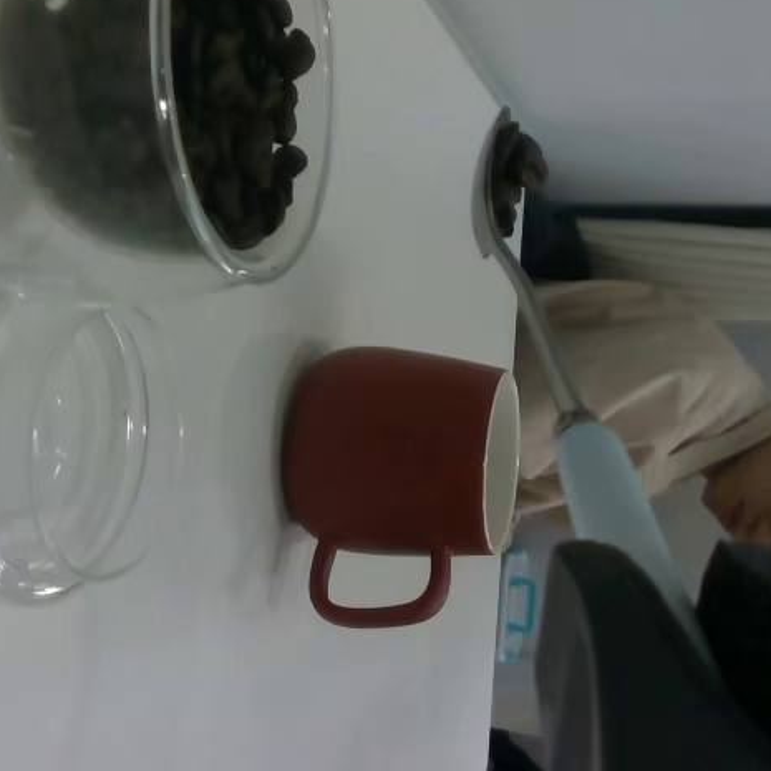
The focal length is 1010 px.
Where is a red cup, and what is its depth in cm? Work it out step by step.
Pixel: (398, 438)
Edges: (400, 350), (400, 625)
Apparent span = 625 - 350 = 275 px
Real span: about 11.4 cm
Depth = focal length * real span / apparent span = 1010 * 11.4 / 275 = 41.9 cm
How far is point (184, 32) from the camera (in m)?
0.196
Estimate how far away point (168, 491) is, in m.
0.347
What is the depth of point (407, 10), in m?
0.561
